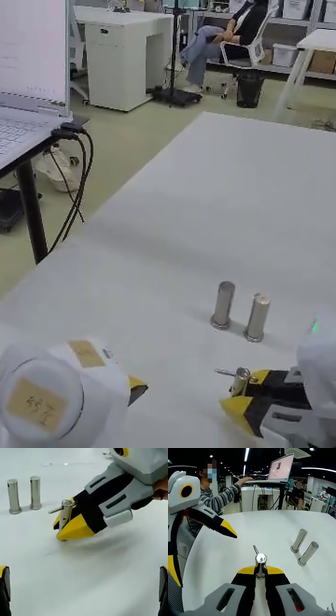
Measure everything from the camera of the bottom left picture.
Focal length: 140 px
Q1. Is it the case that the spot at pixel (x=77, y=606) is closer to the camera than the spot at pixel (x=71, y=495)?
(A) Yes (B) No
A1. (A) Yes

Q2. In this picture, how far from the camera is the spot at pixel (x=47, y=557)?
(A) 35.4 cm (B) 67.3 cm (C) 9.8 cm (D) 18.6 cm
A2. (D) 18.6 cm

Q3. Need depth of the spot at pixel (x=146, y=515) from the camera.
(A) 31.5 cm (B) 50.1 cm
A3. (A) 31.5 cm

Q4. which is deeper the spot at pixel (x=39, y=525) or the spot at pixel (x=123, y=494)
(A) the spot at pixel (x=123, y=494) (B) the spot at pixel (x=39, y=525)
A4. (B) the spot at pixel (x=39, y=525)

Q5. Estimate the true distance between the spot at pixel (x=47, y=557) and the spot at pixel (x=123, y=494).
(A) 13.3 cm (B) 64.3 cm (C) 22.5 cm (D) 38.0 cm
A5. (A) 13.3 cm

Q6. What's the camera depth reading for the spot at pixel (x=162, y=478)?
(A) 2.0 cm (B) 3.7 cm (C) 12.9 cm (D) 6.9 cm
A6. (C) 12.9 cm

